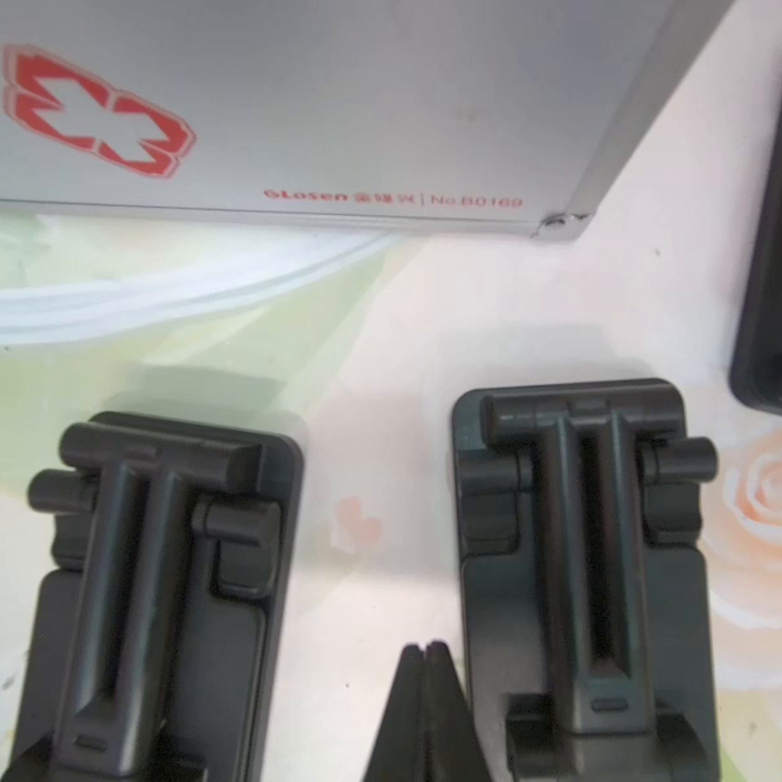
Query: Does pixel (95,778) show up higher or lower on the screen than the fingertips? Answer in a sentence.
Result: In the photo, pixel (95,778) appears lower than the fingertips.
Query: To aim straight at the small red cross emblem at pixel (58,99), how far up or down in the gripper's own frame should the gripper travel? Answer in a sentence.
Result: Looking through the wrist camera, the vertical separation between the gripper's forward line and the small red cross emblem is 4.0 in up.
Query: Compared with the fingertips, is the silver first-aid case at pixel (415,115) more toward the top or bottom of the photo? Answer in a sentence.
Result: The silver first-aid case at pixel (415,115) is nearer the top of the photo than the fingertips.
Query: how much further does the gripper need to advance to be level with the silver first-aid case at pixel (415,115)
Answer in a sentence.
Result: The forward offset of the silver first-aid case from the gripper's fingertips along the approach axis is 1.6 in.
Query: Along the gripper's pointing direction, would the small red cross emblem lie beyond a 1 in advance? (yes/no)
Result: yes
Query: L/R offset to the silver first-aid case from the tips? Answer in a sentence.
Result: The arm's lateral step to align the jaws with the silver first-aid case is 0.1 in to the left.
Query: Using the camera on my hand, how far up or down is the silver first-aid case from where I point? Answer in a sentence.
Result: Relative to where the jaws point in the wrist view, the silver first-aid case is 3.8 in up.
